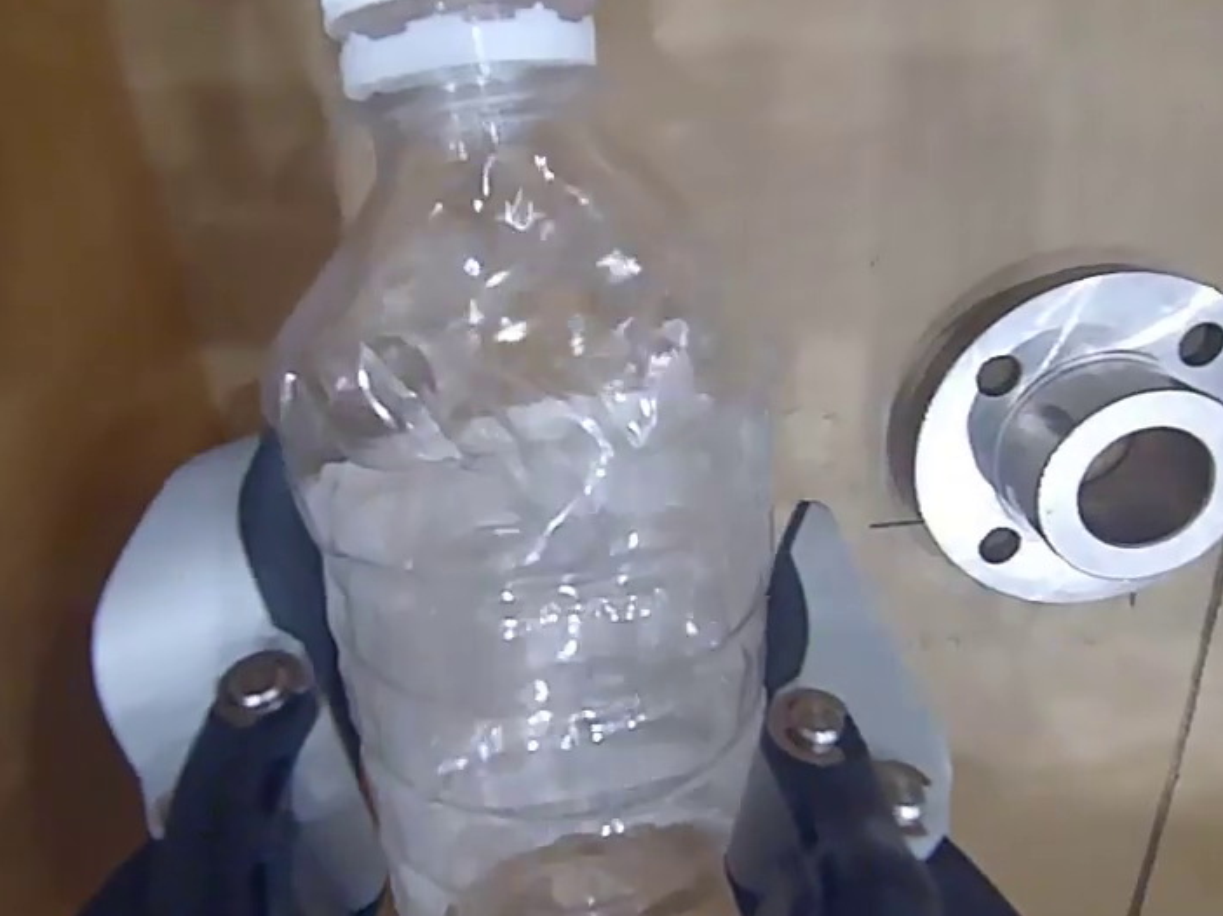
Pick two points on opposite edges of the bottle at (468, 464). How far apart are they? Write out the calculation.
Actual size ≈ 5.7 cm
Edge pixels: (302, 508), (759, 388)
Apparent size = √((759 − 302)² + (508 − 388)²) = 472 px
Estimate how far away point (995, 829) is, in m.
0.17
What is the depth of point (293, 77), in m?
0.13
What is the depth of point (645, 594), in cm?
9.6
